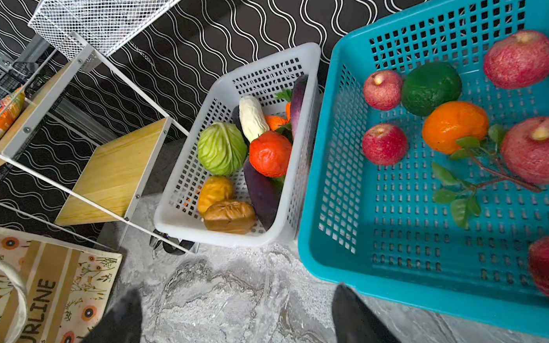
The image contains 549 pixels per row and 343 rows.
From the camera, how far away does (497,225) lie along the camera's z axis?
0.31 m

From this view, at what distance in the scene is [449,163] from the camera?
1.189ft

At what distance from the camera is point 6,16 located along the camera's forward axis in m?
0.50

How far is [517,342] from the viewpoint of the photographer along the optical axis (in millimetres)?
272

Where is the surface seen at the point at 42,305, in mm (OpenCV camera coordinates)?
(-436, 237, 450)

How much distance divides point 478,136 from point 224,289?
393 mm

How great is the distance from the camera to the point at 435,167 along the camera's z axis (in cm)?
33.6

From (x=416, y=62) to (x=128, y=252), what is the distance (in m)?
0.69

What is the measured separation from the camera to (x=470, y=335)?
11.28 inches

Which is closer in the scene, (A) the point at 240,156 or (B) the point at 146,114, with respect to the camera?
(A) the point at 240,156

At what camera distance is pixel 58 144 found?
2.302 feet

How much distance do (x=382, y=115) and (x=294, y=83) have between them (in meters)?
0.16

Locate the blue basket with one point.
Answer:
(383,270)

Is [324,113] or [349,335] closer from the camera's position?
[349,335]

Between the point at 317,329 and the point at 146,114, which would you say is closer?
the point at 317,329

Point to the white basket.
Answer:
(179, 225)

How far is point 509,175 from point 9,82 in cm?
101.3

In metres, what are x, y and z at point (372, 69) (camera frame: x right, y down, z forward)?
(0.155, -0.158, 0.443)

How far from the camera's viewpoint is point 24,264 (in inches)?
17.67
